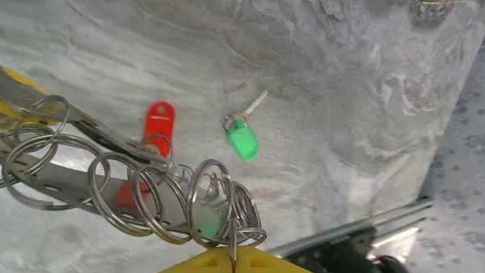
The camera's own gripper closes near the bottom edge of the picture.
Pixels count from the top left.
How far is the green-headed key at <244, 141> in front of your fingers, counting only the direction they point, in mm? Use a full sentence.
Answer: Measured along the approach axis, the fingertips are short of the green-headed key at <244, 141> by 203 mm.
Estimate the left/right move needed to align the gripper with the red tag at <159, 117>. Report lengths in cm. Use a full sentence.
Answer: The lateral shift required before the jaws line up with the red tag at <159, 117> is 5.4 cm to the left.
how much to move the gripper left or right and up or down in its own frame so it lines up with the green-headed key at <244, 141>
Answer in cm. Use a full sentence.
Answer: Aligning the claw with the green-headed key at <244, 141> in the tool frame takes 1.2 cm to the right and 5.7 cm down.
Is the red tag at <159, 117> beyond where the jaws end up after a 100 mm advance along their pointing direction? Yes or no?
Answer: Yes
